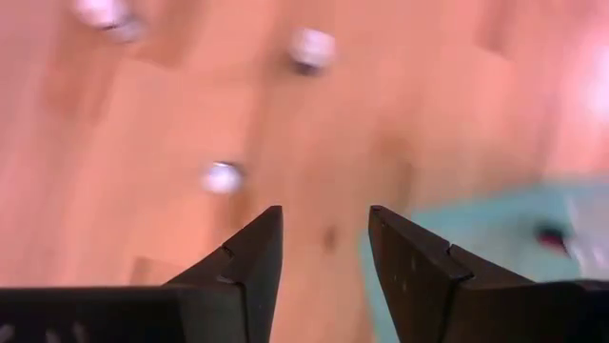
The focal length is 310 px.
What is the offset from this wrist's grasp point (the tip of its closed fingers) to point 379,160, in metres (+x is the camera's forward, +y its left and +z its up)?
(0.113, -0.044, 0.025)

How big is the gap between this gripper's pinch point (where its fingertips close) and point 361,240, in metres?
0.122

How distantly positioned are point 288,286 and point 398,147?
0.414ft

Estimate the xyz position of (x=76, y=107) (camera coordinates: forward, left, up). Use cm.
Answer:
(20.5, 15.1, 4.2)

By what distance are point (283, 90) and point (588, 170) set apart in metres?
0.241

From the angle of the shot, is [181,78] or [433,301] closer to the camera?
[433,301]

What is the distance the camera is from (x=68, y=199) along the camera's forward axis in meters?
0.206

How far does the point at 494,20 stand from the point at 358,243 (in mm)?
193

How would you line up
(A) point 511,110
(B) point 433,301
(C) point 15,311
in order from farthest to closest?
1. (A) point 511,110
2. (B) point 433,301
3. (C) point 15,311

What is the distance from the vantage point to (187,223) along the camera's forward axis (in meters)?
0.213

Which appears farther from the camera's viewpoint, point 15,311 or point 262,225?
point 262,225

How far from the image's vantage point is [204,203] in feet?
0.700

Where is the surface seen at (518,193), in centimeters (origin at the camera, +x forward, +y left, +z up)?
(23.1, -16.2, -1.8)

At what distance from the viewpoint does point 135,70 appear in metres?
0.208

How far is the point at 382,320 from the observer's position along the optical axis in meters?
0.224

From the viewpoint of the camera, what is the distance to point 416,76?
0.224 metres

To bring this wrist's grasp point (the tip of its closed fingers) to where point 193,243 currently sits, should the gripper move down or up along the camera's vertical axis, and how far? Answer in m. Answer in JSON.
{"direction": "down", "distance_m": 0.032}

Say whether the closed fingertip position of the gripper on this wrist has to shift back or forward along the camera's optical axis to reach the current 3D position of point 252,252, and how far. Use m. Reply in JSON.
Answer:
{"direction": "back", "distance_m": 0.038}

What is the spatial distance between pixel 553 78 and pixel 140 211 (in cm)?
31.7

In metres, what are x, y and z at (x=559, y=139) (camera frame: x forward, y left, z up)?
(0.233, -0.196, 0.023)

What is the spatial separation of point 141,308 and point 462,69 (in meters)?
0.252

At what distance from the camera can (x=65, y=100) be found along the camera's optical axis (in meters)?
0.204

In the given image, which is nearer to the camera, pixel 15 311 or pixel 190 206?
pixel 15 311

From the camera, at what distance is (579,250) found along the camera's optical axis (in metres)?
0.235

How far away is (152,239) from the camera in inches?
8.30

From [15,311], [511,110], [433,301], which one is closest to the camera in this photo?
[15,311]

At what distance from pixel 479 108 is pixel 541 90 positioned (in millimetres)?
52
